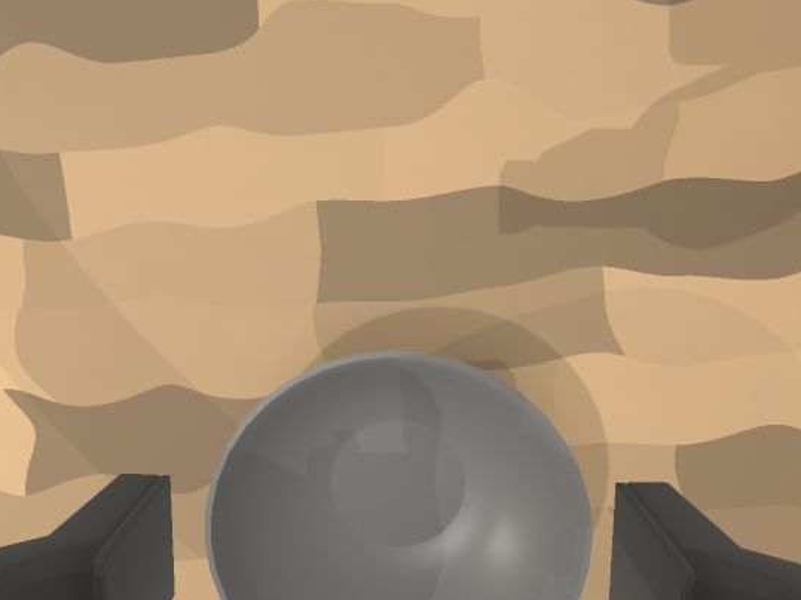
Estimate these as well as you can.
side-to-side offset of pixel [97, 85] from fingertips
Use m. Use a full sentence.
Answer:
With respect to the gripper tips, the lateral displacement of pixel [97, 85] is 0.154 m left.
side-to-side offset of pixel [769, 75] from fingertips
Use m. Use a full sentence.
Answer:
With respect to the gripper tips, the lateral displacement of pixel [769, 75] is 0.187 m right.
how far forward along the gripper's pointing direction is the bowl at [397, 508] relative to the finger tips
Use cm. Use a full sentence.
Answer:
Measured along the approach axis, the fingertips are short of the bowl at [397, 508] by 24.9 cm.
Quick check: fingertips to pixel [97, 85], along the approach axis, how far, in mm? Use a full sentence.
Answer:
The forward distance from the fingertips along the approach axis to pixel [97, 85] is 252 mm.
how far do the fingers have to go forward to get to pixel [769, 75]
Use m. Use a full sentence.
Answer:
To be level with pixel [769, 75], the gripper must still advance 0.247 m.
